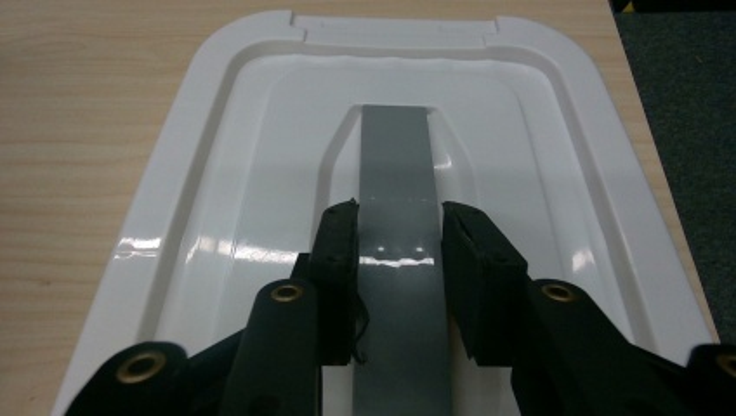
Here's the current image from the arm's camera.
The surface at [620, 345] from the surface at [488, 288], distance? 2.4 centimetres
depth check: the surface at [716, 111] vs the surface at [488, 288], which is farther The surface at [716, 111]
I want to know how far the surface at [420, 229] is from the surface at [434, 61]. 10.4 centimetres
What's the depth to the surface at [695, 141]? 88.6 centimetres
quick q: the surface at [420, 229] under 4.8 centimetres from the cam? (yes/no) No
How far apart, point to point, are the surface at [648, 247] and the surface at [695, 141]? 102.2 centimetres
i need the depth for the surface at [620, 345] 5.6 centimetres
